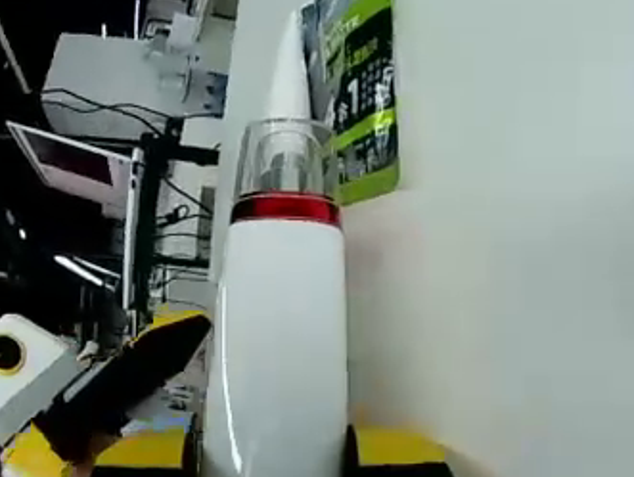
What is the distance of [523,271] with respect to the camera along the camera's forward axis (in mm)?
83

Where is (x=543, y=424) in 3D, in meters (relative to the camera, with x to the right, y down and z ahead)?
(0.049, 0.038, 0.069)

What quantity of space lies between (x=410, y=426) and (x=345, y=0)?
0.630ft

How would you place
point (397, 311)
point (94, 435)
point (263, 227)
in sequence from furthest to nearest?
point (94, 435), point (397, 311), point (263, 227)

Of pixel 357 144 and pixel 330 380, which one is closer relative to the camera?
pixel 330 380

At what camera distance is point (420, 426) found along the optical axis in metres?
0.107

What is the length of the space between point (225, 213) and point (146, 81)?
166.20 inches

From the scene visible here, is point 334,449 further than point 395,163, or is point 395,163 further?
point 395,163

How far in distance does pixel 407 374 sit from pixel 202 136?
2.015m

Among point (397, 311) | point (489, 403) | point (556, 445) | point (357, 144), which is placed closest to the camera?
point (556, 445)

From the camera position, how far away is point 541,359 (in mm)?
74

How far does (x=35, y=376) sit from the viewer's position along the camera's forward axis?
183 millimetres

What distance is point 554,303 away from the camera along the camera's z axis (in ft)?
0.240

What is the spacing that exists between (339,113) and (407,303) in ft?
0.315

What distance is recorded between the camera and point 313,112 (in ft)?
0.707

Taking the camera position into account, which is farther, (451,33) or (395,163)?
(395,163)

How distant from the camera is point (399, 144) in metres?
0.137

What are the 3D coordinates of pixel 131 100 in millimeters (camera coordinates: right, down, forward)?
(-2010, -1550, 3943)

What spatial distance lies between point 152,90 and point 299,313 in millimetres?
4567

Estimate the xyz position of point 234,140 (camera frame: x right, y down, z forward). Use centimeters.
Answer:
(-9.8, -11.9, 47.3)

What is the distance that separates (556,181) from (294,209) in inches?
2.67

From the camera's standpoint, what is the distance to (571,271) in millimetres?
70

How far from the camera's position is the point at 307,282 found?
0.102m
